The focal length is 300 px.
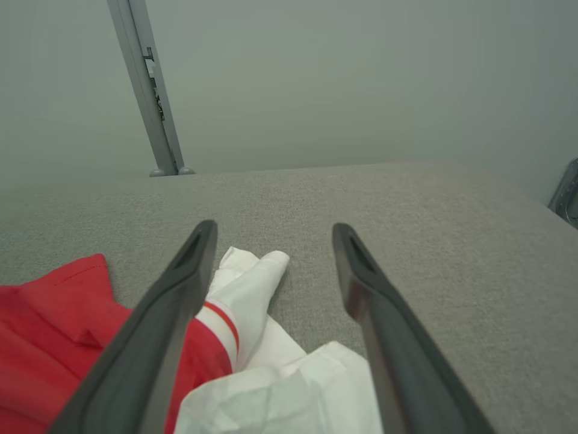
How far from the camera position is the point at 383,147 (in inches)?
27.23

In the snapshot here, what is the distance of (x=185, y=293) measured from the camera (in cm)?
7.5

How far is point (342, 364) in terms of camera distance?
16.5 centimetres

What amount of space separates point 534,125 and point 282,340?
80.0 centimetres

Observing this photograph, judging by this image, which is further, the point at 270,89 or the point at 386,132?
the point at 386,132

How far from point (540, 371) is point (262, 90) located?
0.592 meters

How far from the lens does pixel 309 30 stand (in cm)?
54.3

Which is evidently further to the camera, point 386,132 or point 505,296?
point 386,132

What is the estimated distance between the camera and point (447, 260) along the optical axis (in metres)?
0.255

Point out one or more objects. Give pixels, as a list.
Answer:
- white cloth (279, 385)

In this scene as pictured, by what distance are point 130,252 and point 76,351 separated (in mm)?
102

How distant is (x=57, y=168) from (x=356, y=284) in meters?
0.832

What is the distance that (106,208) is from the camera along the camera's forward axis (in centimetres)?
33.3

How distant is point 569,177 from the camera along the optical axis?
0.725 metres

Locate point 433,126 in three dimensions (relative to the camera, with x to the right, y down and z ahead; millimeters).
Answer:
(325, -203, 667)

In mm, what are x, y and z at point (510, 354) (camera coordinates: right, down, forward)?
(141, 88, 189)

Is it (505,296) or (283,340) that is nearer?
(283,340)

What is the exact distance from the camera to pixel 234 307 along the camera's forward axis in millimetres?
167
